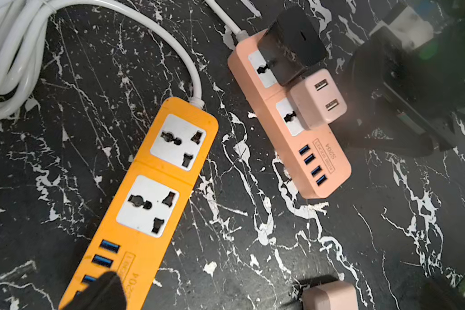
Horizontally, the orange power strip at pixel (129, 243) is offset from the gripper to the left.
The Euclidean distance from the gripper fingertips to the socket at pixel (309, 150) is 18.8 cm.
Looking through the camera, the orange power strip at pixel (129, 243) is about 21.0 cm away.
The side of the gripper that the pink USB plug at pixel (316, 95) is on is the right.
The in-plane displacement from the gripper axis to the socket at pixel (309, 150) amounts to 3.1 cm to the right and 5.9 cm down.
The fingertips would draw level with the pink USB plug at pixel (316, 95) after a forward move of 16.3 cm.
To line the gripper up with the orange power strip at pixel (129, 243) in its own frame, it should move 10.1 cm to the left and 7.7 cm down.
